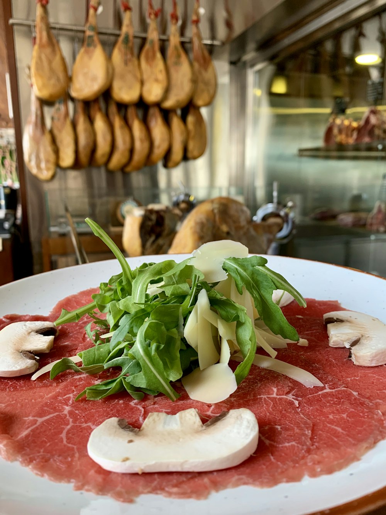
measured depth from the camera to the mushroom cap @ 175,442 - 19.5 centimetres
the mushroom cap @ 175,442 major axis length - 5.7 centimetres
